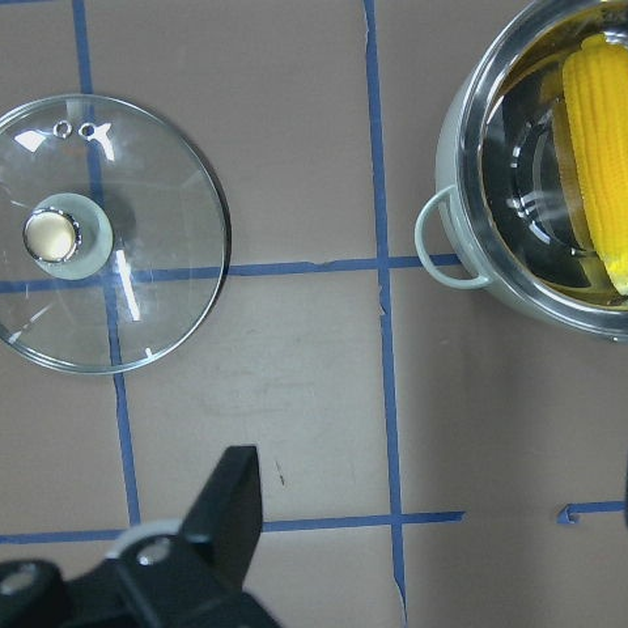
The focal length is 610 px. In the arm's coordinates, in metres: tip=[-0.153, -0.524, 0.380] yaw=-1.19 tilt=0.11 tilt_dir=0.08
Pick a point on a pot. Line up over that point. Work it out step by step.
Pot: pixel (472, 236)
Spot straight below the gripper: (407, 312)
Offset right in the picture ≈ 0.039 m
Offset up in the picture ≈ 0.063 m
Picture right, in the arm's axes = (cos(yaw), sin(yaw)) = (cos(-1.19), sin(-1.19)) = (0.372, -0.928)
Picture up, in the arm's axes = (-sin(yaw), cos(yaw)) = (0.928, 0.372)
Move = offset right * picture right + offset up * picture up = 0.039 * (0.372, -0.928) + 0.063 * (0.928, 0.372) = (0.073, -0.013) m
Target = tip + move = (-0.153, -0.524) + (0.073, -0.013) = (-0.080, -0.537) m
Distance to move = sqrt(0.073^2 + (-0.013)^2) = 0.074 m
Lined up before moving (within 0.02 m)? 0.074 >= 0.02, so no
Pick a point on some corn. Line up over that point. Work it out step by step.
Corn: pixel (606, 156)
Spot straight below the gripper: (407, 312)
Offset right in the picture ≈ 0.140 m
Offset up in the picture ≈ 0.119 m
Picture right, in the arm's axes = (cos(yaw), sin(yaw)) = (cos(-1.19), sin(-1.19)) = (0.372, -0.928)
Picture up, in the arm's axes = (-sin(yaw), cos(yaw)) = (0.928, 0.372)
Move = offset right * picture right + offset up * picture up = 0.140 * (0.372, -0.928) + 0.119 * (0.928, 0.372) = (0.163, -0.086) m
Target = tip + move = (-0.153, -0.524) + (0.163, -0.086) = (0.010, -0.610) m
Distance to move = sqrt(0.163^2 + (-0.086)^2) = 0.184 m
Lined up before moving (within 0.02 m)? 0.184 >= 0.02, so no
